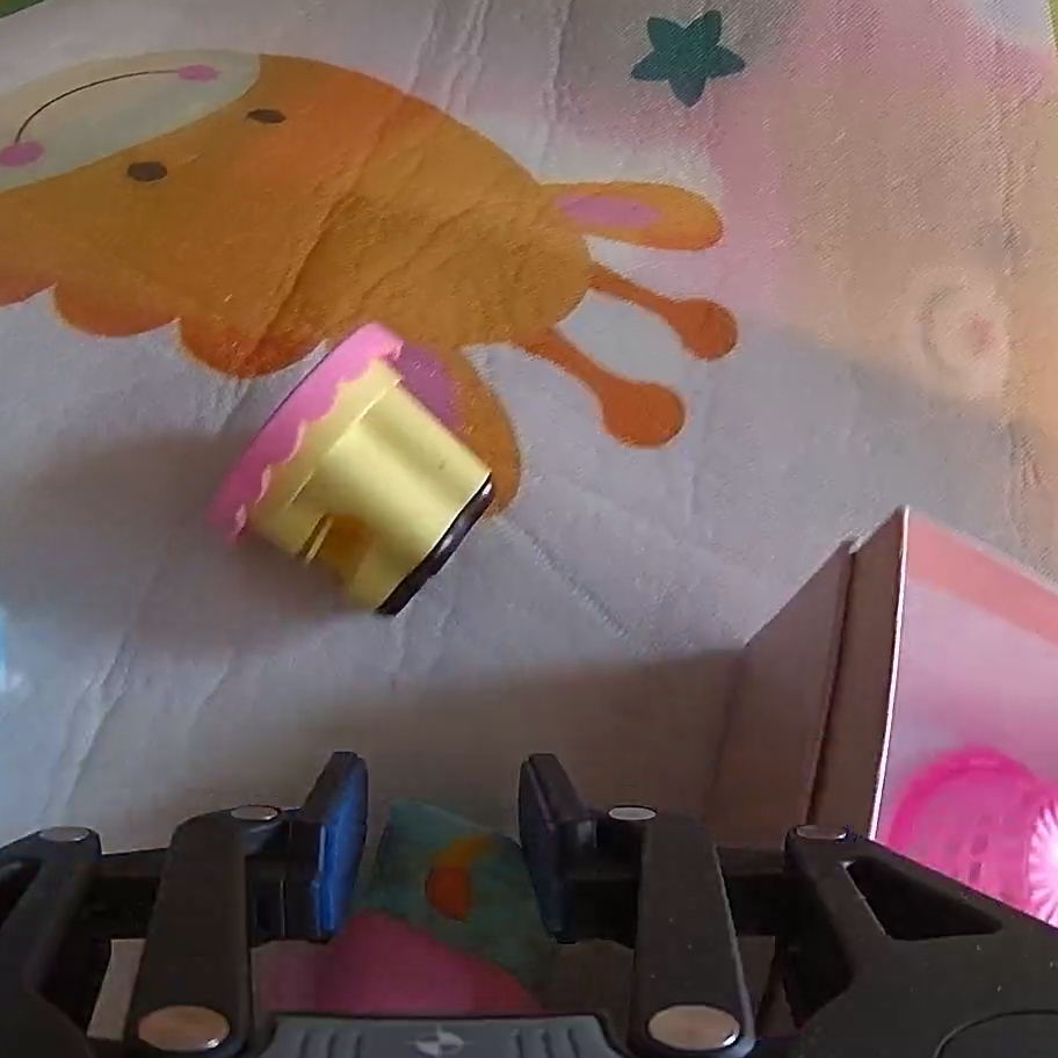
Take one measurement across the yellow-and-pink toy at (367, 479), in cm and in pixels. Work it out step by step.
True size ~ 4.4 cm
Edge pixels: (277, 409), (456, 547)
Size in pixels = sqrt((456 - 277)**2 + (547 - 409)**2) = 226 px
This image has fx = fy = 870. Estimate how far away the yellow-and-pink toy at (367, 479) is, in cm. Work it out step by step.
Depth = focal length * true size / size in pixels = 870 * 4.4 / 226 = 16.9 cm
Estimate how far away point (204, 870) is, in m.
0.080
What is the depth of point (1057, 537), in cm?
23.6
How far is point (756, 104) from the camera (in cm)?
28.5
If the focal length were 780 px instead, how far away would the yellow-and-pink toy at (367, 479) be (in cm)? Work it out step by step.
Depth = focal length * true size / size in pixels = 780 * 4.4 / 226 = 15.2 cm
